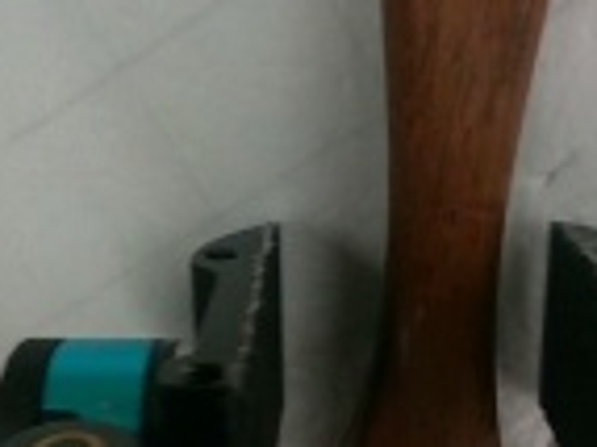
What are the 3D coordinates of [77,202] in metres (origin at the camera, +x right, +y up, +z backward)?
(-0.026, 0.002, -0.106)

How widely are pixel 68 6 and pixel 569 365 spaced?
0.07 metres

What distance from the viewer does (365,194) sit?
0.341 ft

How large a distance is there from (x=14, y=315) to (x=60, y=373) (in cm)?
4.2

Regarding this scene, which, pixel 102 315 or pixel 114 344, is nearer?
pixel 114 344

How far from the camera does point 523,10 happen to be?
77mm

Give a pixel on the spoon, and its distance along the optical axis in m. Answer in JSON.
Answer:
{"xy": [461, 185], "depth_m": 0.081}

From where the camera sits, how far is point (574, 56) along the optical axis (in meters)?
0.10

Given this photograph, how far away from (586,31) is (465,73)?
2.7cm

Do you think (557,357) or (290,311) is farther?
(290,311)

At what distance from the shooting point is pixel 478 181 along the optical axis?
0.267 feet

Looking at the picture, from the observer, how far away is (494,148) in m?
0.08

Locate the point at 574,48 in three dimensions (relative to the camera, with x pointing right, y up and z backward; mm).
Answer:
(30, 19, -99)

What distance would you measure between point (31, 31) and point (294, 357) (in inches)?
1.88

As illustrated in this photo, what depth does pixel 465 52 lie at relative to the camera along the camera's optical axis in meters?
0.08

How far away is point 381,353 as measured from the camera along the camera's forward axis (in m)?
0.09

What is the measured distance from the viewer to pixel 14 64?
0.10m
